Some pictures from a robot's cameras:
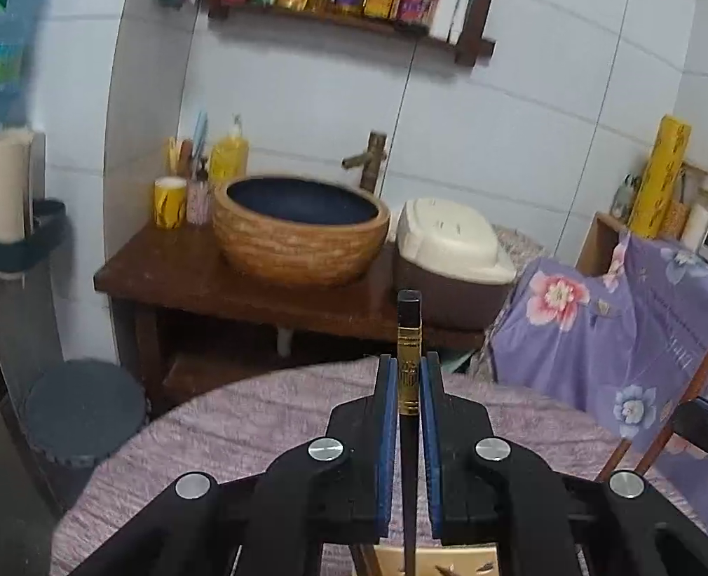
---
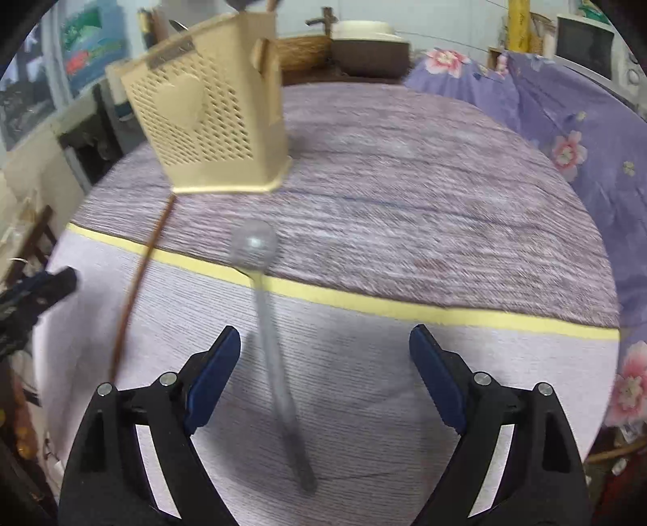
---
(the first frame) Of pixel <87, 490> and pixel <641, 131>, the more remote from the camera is pixel <641, 131>.
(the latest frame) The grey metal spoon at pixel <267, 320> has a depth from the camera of 134mm.
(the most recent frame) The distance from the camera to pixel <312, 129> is 293mm.
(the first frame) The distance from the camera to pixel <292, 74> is 1008mm.
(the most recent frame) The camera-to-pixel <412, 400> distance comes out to 100mm.
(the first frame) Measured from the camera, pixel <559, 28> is 944mm away.
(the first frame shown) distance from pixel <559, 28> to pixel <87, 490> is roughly 1400mm
